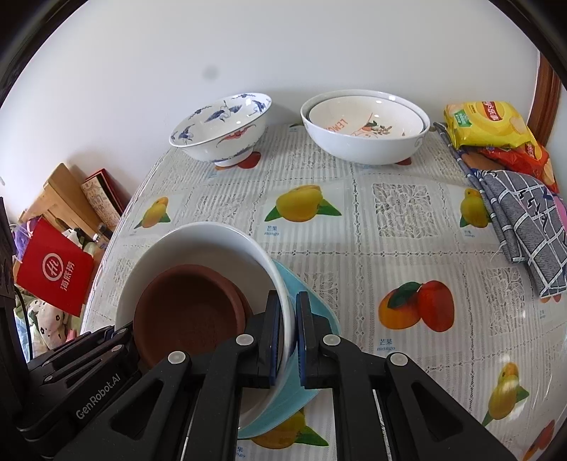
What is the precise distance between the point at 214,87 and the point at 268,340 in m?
0.458

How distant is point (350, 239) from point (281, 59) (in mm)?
343

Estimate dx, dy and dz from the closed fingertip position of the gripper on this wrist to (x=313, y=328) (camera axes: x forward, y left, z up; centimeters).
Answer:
(-4.4, -0.9, 0.1)

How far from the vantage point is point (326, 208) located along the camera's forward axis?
0.819 ft

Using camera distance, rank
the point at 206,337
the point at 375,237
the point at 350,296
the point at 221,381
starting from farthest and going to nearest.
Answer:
the point at 375,237 > the point at 350,296 > the point at 206,337 > the point at 221,381

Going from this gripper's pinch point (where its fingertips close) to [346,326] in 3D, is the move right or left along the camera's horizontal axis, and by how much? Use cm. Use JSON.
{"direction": "right", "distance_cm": 5.1}

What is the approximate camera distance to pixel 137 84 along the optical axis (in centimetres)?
30.8

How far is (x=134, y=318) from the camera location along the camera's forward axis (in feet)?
0.331

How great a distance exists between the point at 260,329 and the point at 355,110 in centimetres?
38.5

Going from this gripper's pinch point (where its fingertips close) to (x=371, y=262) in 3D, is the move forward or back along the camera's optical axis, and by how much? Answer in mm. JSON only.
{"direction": "forward", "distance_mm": 79}

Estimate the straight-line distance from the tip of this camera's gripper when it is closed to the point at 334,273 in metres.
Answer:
0.092

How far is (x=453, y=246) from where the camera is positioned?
7.74 inches

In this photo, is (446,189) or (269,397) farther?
(446,189)

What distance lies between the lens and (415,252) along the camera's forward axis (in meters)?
0.204

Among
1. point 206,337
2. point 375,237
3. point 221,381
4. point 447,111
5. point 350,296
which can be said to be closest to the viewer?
point 221,381

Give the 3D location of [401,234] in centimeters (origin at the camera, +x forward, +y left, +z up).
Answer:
(21.8, -12.5, 0.8)

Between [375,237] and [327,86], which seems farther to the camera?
[327,86]

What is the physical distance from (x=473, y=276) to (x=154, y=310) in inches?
11.41

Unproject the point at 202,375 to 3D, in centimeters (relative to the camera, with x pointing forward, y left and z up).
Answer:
(6.3, 3.0, -4.7)

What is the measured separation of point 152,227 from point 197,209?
0.085 meters

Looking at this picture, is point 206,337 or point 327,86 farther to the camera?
point 327,86

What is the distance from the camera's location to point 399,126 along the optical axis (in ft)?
0.962

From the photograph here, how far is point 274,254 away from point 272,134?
0.847 feet

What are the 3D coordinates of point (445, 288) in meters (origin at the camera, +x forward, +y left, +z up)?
(0.176, -0.160, -0.047)

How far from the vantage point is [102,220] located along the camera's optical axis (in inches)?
24.01

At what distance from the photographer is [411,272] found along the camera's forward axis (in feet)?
0.635

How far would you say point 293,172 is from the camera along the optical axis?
301mm
